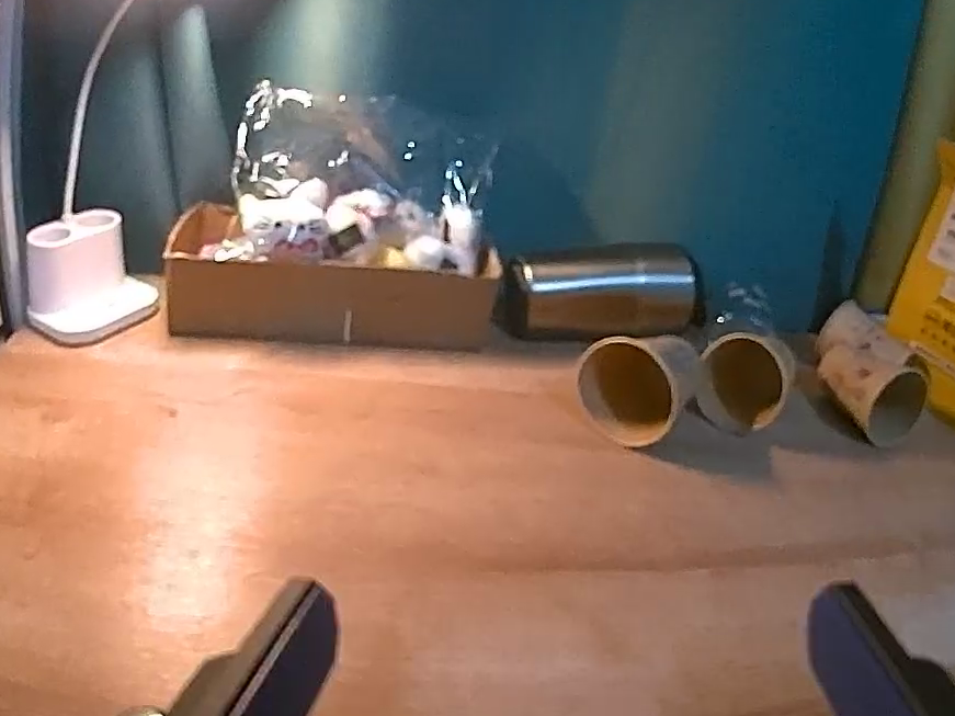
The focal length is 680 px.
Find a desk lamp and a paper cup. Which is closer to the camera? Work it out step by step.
Desk lamp: at (86, 296), depth: about 42.3 cm
Paper cup: at (634, 385), depth: about 47.7 cm
Depths: 42.3 < 47.7
Closer to the camera: desk lamp
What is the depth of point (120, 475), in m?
0.313
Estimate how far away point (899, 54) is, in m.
0.573
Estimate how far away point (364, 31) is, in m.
0.457
